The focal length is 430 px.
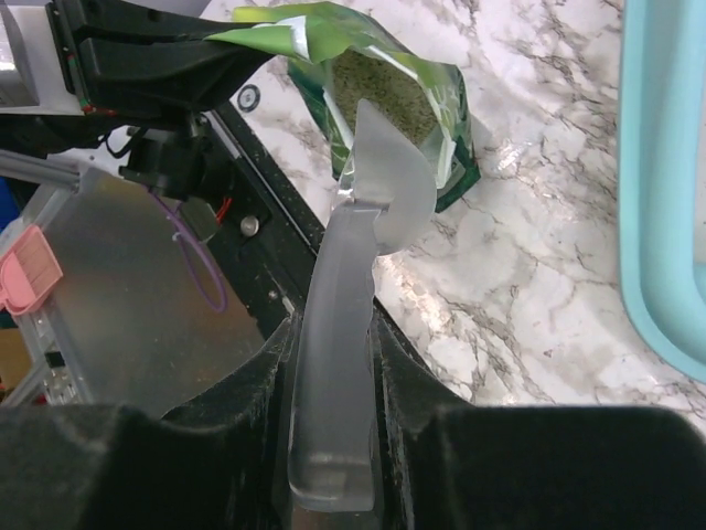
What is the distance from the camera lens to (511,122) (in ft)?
1.493

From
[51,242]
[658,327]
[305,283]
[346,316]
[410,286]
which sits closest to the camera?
[346,316]

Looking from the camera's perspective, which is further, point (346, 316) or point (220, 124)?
point (220, 124)

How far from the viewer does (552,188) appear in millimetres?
434

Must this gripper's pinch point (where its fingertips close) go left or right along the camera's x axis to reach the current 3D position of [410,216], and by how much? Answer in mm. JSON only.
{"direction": "right", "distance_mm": 30}

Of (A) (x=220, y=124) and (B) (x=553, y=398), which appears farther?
(A) (x=220, y=124)

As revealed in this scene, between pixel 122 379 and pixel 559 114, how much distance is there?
722mm

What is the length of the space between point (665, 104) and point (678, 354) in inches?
6.79

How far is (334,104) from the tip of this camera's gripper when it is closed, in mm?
199

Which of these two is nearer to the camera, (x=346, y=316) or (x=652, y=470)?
(x=652, y=470)

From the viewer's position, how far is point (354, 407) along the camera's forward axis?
115 millimetres

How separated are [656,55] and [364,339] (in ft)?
1.046

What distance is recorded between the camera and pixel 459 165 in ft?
1.409

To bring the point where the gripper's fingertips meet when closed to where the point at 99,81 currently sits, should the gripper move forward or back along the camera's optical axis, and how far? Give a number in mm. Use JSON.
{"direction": "forward", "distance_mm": 90}

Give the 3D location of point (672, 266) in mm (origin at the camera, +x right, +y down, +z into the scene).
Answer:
(215, 0, 291)

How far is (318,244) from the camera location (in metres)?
0.552

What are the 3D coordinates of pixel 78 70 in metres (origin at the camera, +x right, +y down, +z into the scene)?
(-0.157, -0.111, 0.242)

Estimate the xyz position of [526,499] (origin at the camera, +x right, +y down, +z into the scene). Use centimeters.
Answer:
(1.2, 1.6, 3.0)

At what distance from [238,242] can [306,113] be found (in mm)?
198

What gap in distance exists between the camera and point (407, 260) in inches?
19.56

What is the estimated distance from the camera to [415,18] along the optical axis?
511mm

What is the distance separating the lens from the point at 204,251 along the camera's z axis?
633 millimetres

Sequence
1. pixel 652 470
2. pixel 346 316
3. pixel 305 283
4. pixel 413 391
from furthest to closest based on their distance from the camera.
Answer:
pixel 305 283
pixel 346 316
pixel 413 391
pixel 652 470

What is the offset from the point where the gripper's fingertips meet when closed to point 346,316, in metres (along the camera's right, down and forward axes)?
(0.003, -0.005, -0.015)

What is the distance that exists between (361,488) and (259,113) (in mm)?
587

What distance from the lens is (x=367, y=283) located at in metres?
0.146

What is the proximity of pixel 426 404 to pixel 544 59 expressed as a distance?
0.475 m
